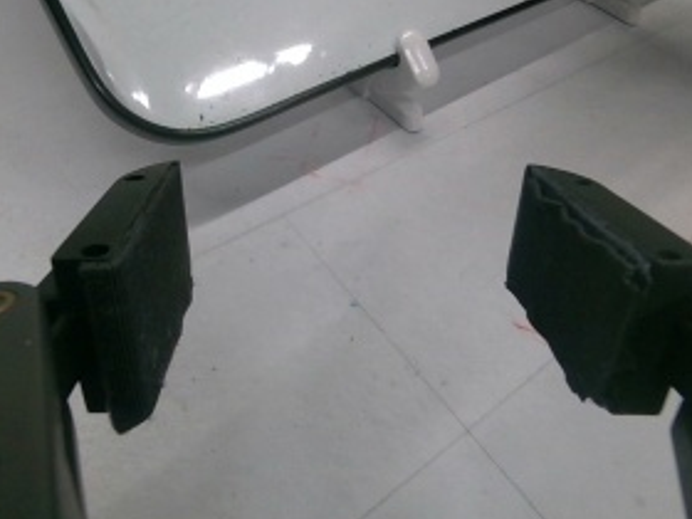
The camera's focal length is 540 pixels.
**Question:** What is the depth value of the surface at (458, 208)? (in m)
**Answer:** Its depth is about 0.202 metres.

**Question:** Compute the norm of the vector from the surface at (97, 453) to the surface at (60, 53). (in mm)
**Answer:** 177 millimetres or so.

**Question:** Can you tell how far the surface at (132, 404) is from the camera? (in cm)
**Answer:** The surface at (132, 404) sits about 8.1 centimetres away.

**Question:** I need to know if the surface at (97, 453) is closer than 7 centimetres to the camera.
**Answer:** no

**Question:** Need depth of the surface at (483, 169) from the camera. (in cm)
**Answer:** Estimated at 21.7 centimetres.

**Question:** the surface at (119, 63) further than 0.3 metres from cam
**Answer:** no

